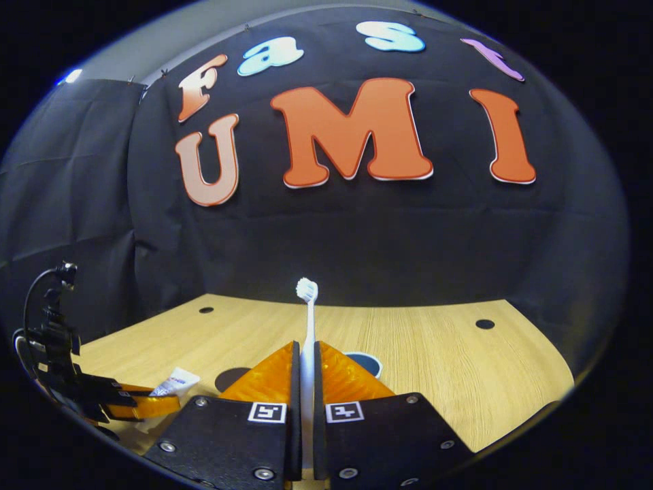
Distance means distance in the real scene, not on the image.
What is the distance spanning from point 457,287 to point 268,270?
0.530m

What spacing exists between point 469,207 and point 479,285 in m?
0.233

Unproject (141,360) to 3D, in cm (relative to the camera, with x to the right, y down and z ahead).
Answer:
(-39.0, 28.4, 27.5)

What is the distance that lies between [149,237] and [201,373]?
59.8cm

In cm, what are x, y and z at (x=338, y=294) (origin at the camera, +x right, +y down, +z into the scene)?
(3.4, 15.1, 57.9)

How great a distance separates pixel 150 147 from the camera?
533 millimetres

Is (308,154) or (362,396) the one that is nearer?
(362,396)

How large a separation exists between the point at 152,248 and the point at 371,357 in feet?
2.589

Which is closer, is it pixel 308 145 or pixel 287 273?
pixel 308 145

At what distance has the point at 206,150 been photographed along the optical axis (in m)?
0.536

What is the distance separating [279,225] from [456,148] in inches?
19.48

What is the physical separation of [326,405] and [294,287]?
0.571m

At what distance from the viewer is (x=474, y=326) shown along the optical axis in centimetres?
37.5

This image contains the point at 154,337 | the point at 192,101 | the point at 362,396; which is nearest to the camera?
the point at 362,396

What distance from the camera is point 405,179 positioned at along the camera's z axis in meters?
0.441

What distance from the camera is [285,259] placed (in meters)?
0.590

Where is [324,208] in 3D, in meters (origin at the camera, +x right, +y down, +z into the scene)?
(-0.003, -0.098, 0.514)

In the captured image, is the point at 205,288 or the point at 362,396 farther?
the point at 205,288

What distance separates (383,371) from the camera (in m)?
0.299

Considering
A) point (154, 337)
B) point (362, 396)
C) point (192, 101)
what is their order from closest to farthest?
1. point (362, 396)
2. point (154, 337)
3. point (192, 101)

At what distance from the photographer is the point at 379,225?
0.495 meters

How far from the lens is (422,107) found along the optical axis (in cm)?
36.6

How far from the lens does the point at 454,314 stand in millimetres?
449
